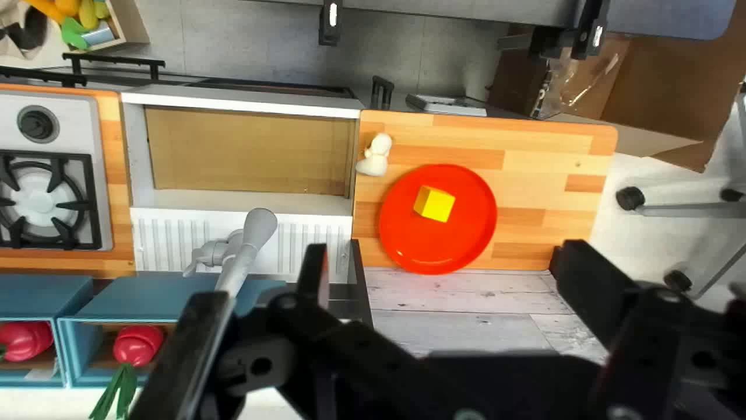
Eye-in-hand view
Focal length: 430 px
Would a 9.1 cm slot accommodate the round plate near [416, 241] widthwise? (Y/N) N
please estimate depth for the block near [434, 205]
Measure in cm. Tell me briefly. The range from the camera to the block near [434, 205] is 65.5 cm.
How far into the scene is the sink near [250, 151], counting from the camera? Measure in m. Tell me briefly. From the viewpoint of this photo, the sink near [250, 151] is 0.710 m away.
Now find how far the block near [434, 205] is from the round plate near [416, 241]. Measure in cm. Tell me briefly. From the round plate near [416, 241] to the block near [434, 205] it is 7.7 cm.
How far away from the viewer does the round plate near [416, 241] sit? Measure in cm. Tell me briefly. From the viewpoint of this photo, the round plate near [416, 241] is 69.8 cm away.
